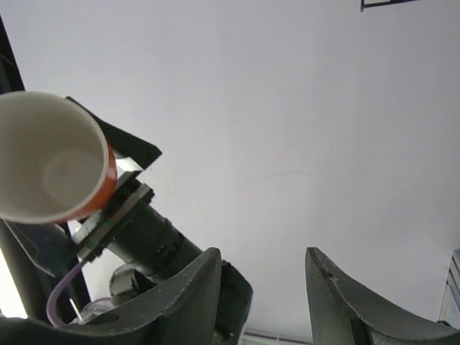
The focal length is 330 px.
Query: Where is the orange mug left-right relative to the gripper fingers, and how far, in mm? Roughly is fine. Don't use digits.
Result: Left one hundred seventy-three millimetres
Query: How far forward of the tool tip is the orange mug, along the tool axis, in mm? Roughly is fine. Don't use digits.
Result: One hundred twenty millimetres
